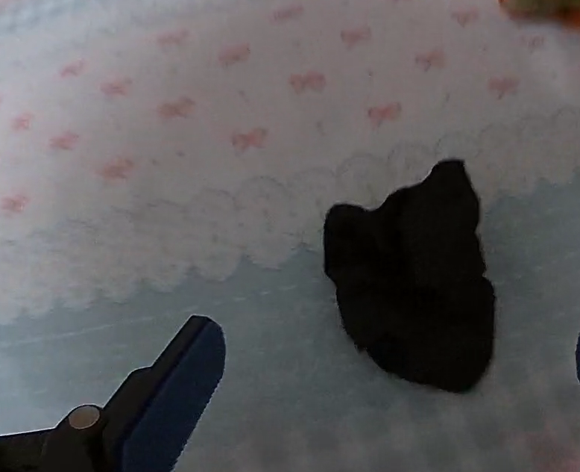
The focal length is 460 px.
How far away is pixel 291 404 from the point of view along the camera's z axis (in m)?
0.154

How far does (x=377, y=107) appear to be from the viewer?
198 mm

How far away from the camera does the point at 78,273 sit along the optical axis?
183mm

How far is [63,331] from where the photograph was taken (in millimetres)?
173

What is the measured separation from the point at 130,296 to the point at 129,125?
0.084m

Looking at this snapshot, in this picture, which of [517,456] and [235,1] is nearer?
[517,456]

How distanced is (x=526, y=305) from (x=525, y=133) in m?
0.081

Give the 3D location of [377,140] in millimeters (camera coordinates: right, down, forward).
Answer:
(37, -41, 192)

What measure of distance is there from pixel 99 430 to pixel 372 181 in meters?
0.142

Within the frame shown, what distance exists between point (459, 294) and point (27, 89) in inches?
9.98

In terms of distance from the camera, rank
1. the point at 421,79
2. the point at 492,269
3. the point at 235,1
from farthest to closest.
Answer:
the point at 235,1, the point at 421,79, the point at 492,269

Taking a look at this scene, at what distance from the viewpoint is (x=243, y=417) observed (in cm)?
15.3

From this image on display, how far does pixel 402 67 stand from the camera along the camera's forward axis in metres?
0.205

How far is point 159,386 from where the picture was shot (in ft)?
0.295

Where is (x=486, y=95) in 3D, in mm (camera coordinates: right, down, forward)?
(90, -66, 194)

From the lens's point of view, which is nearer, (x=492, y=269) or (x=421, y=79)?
(x=492, y=269)

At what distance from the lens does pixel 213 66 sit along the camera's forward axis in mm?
218

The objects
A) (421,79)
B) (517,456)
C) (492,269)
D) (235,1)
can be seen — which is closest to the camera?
(517,456)

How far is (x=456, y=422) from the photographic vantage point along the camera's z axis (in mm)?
143

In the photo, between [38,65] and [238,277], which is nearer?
[238,277]

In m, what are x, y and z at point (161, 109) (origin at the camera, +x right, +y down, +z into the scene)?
(-0.064, -0.059, 0.212)

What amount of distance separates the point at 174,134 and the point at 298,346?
0.361ft

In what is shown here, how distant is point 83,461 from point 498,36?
24.3 cm
